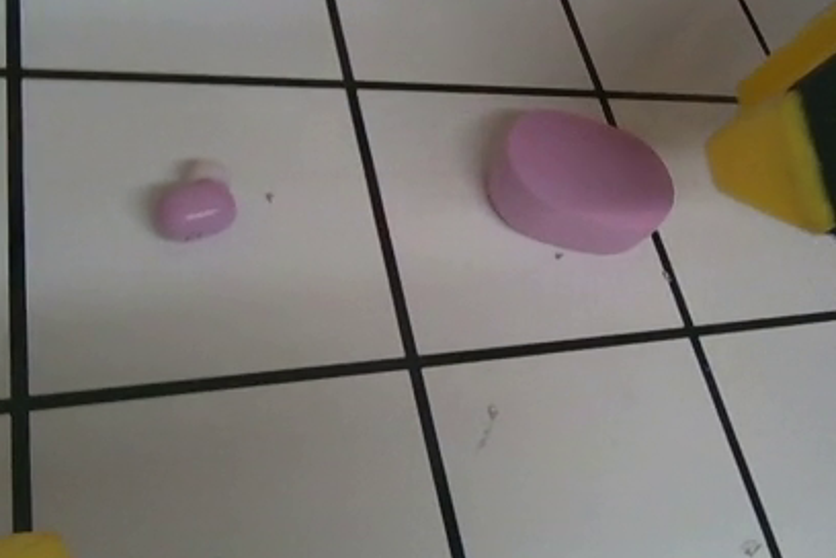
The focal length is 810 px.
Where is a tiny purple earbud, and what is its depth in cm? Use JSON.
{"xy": [195, 210], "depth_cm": 21.8}
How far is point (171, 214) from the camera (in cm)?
21.6
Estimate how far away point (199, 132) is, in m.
0.24
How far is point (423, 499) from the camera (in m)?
0.21
